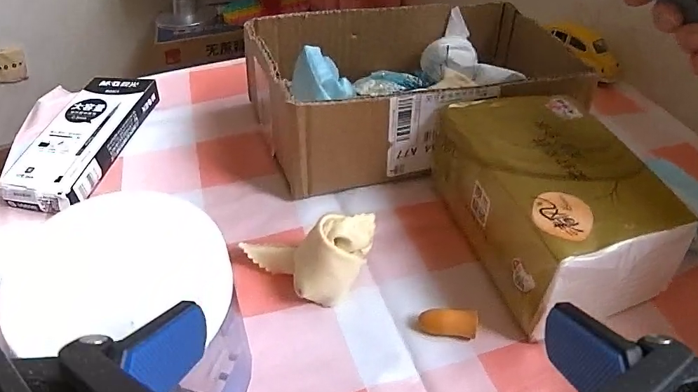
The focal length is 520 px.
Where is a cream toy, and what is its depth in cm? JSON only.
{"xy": [330, 259], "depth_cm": 24.2}
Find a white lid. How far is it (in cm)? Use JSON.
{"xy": [116, 273], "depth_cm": 17.8}
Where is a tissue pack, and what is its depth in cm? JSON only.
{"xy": [551, 196], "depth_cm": 23.7}
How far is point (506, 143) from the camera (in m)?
0.270
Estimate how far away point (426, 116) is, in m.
0.312
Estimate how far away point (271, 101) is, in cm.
32.2
